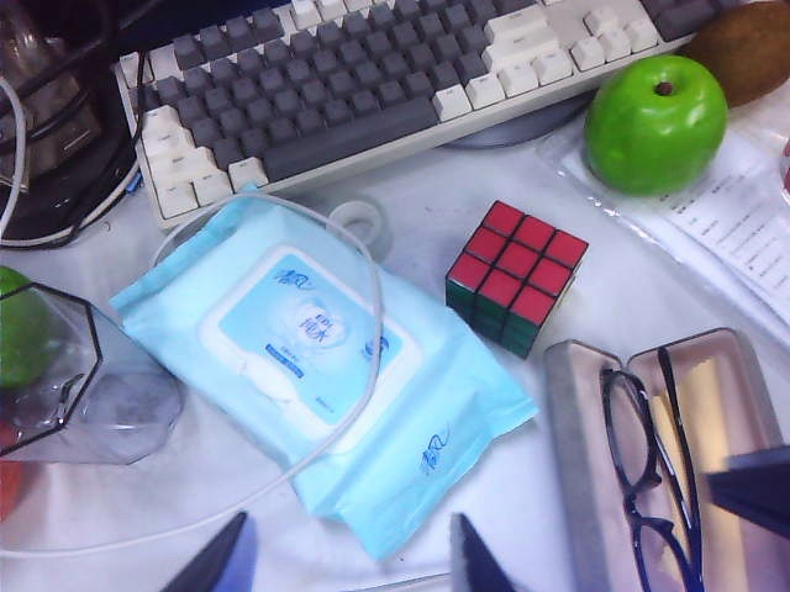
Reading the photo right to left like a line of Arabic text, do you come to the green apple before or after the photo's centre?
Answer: Before.
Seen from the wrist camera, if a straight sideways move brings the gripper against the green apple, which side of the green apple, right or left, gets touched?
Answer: Left.
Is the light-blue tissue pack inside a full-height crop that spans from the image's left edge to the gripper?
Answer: Yes.
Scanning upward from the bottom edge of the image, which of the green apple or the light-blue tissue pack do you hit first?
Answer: The light-blue tissue pack.
